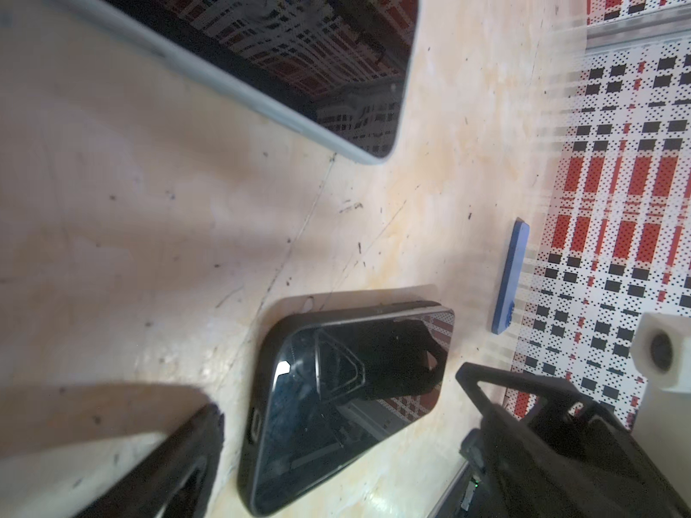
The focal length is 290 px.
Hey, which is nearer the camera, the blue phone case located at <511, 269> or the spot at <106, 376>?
Of the spot at <106, 376> and the blue phone case located at <511, 269>, the one nearer the lens is the spot at <106, 376>.

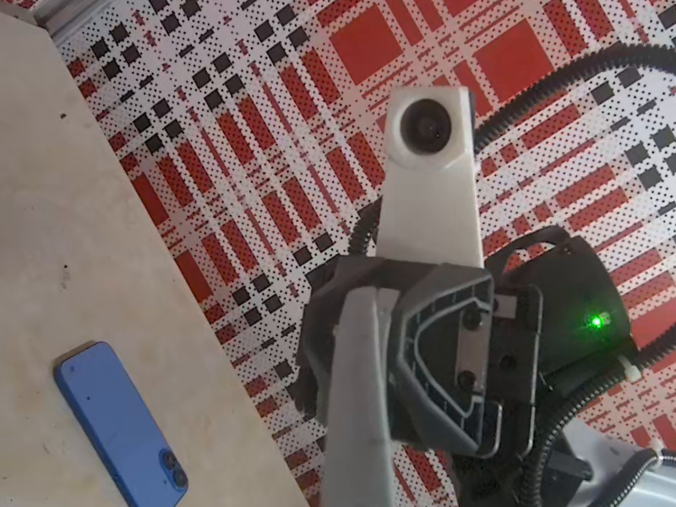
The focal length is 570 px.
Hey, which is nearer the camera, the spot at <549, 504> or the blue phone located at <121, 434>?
Of the blue phone located at <121, 434> and the spot at <549, 504>, the one nearer the lens is the spot at <549, 504>.

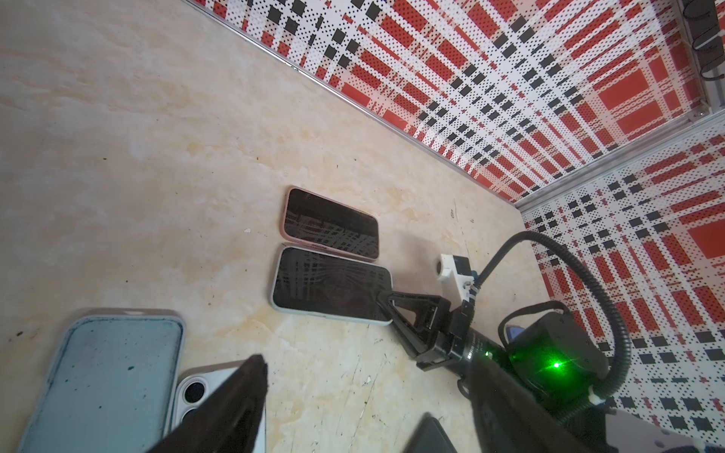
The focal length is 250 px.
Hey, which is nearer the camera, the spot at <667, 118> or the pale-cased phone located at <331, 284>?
Of the pale-cased phone located at <331, 284> and the spot at <667, 118>, the one nearer the lens is the pale-cased phone located at <331, 284>.

